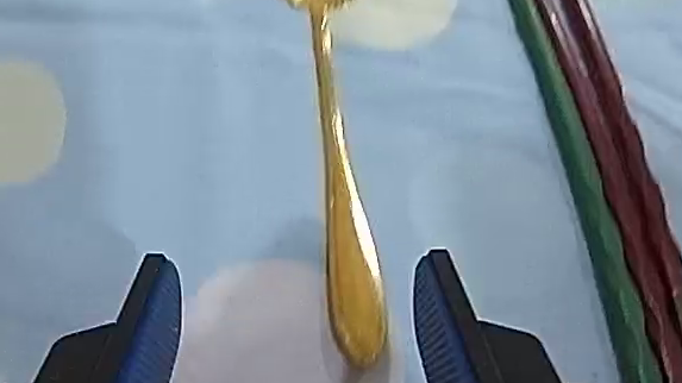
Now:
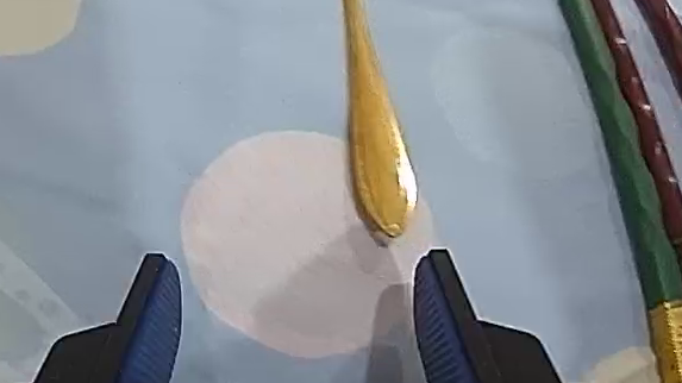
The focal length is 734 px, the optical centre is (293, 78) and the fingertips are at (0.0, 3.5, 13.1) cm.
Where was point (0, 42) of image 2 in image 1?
out of view
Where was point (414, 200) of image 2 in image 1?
[389, 326]
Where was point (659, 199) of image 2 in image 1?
[644, 315]
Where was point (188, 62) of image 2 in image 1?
[169, 192]
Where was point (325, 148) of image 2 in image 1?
[303, 278]
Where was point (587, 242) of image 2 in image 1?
[571, 352]
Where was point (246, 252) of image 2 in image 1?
[224, 380]
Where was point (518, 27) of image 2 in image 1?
[500, 142]
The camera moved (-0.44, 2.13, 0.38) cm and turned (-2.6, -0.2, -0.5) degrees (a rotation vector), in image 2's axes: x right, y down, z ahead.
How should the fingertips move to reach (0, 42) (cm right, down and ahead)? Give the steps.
Same point in image 1: out of view, so can't triangulate
Depth ≈ 15.2 cm
Right of the camera ≈ -6.4 cm
Down from the camera ≈ -0.8 cm
Offset = (right, down, depth) - fingertips = (-6.4, -0.8, 15.2) - (0.0, 3.5, 13.1) = (-6.4, -4.3, 2.1) cm
Between the fingers? no
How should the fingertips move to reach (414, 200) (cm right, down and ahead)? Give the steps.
Same point in image 1: (389, 326)
Lens distortion: too large to triangulate
Depth ≈ 14.8 cm
Right of the camera = (x - centre x) * depth / focal length = (414 - 293) * 14.8 / 734 = 2.4 cm
Down from the camera = (y - centre y) * depth / focal length = (200 - 78) * 14.8 / 734 = 2.5 cm
Offset = (right, down, depth) - fingertips = (2.4, 2.5, 14.8) - (0.0, 3.5, 13.1) = (2.4, -1.0, 1.7) cm
Between the fingers? no
